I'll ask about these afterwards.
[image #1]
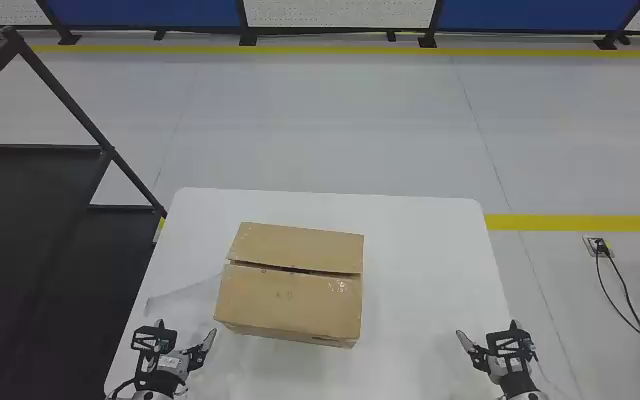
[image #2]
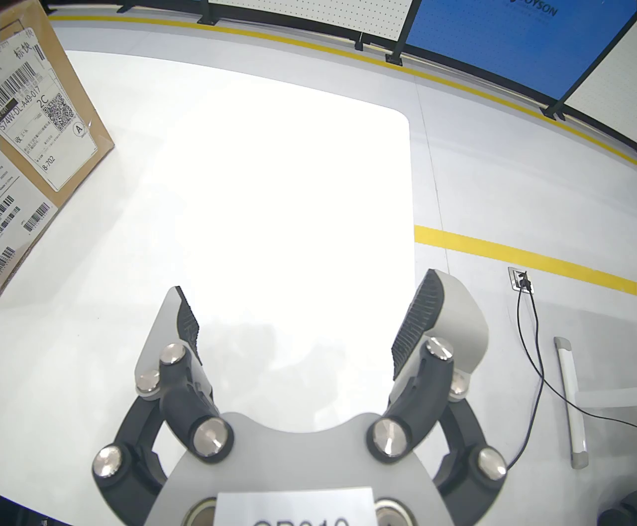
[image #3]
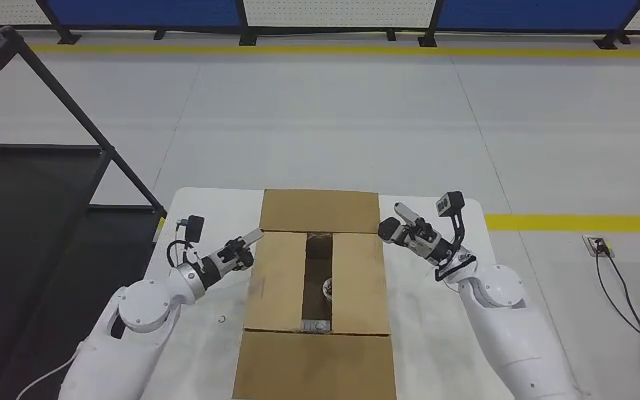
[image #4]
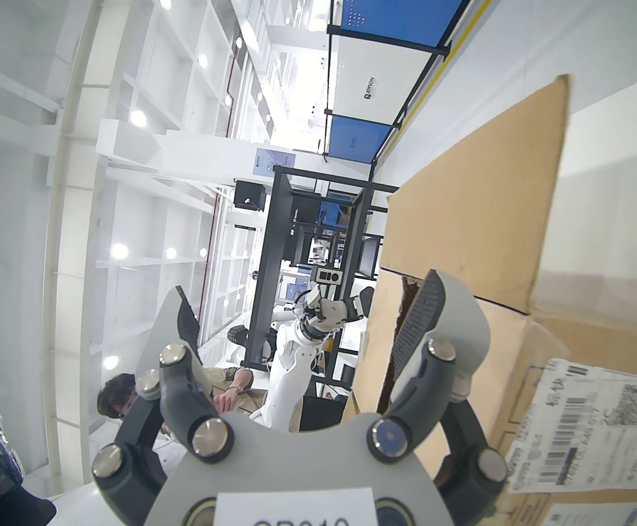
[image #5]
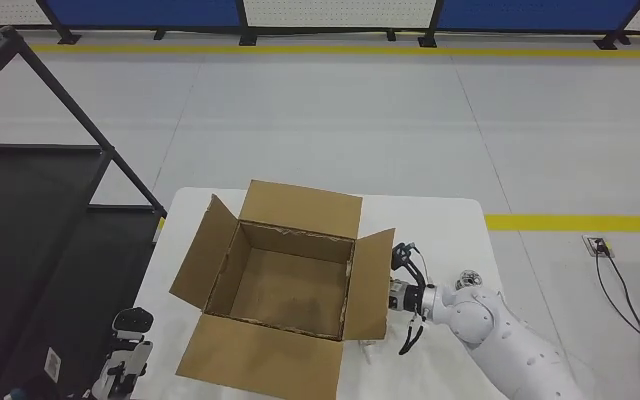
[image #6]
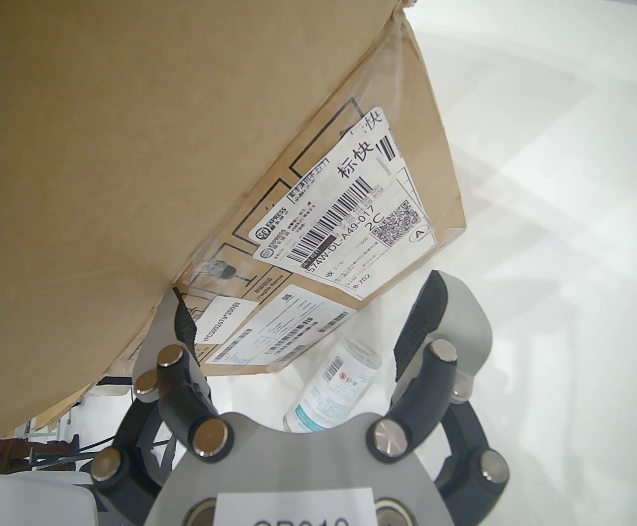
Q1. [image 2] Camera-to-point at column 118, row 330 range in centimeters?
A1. 20.7 centimeters or so.

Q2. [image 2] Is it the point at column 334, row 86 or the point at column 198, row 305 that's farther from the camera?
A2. Farther: the point at column 334, row 86

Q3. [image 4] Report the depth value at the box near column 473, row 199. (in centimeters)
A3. The camera is 16.2 centimeters from the box near column 473, row 199.

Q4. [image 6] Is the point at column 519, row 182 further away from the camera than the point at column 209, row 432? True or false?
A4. true

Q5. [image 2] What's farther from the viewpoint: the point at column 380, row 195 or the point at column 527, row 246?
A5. The point at column 527, row 246 is further.

